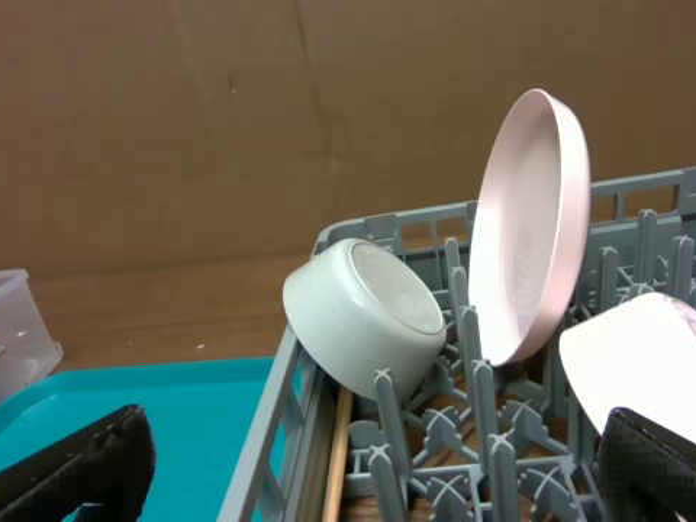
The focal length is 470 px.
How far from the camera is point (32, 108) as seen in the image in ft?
2.068

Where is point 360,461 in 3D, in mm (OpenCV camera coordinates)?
(8, 125, 294)

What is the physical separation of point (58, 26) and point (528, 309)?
621 millimetres

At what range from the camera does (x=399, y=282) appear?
307 mm

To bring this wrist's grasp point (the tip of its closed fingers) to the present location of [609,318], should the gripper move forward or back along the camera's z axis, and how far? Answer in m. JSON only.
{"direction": "forward", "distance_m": 0.117}

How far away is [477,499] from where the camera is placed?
24.8 centimetres

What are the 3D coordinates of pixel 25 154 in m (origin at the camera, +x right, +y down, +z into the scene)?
(-0.441, -0.146, 0.664)

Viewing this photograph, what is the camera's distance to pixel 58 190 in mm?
681

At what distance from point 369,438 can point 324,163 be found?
38.0 centimetres

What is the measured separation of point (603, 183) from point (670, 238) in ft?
0.238

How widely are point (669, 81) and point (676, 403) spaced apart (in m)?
0.469

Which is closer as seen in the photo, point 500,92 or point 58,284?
point 500,92

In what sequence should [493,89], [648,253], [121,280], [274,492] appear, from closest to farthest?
[274,492]
[648,253]
[493,89]
[121,280]

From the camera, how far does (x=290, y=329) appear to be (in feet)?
0.959

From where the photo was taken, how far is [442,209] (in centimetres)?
41.9

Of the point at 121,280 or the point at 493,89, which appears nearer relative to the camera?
the point at 493,89

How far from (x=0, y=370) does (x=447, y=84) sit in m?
0.533

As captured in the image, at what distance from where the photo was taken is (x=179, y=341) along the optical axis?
19.88 inches

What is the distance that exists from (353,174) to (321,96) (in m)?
0.101

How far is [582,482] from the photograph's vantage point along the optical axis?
0.817 ft

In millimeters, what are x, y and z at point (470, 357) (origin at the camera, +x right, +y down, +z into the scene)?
(78, 61, 295)

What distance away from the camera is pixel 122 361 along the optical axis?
0.492 m

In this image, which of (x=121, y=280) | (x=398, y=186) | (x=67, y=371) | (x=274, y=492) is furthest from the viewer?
(x=121, y=280)

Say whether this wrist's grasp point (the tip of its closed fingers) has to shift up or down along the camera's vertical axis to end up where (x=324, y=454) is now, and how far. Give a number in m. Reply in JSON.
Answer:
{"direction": "down", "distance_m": 0.082}

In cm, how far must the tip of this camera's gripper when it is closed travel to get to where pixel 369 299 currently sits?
17.5

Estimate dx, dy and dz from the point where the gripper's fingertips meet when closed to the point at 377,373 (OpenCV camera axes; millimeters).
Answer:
(11, 24, 150)
